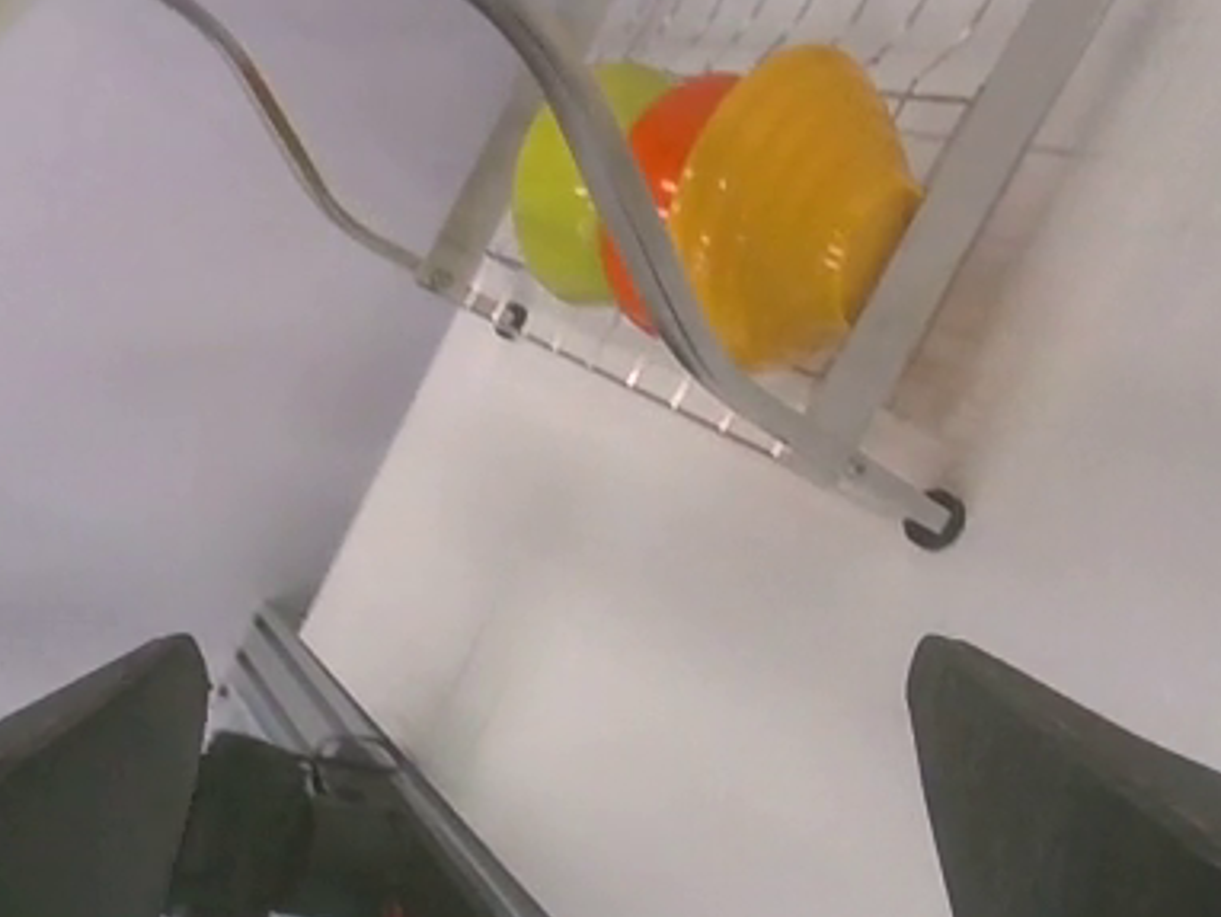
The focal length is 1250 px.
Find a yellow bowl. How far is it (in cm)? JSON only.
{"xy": [800, 199], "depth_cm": 41.8}
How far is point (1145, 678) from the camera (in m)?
0.39
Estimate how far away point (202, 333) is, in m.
0.84
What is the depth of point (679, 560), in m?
0.59
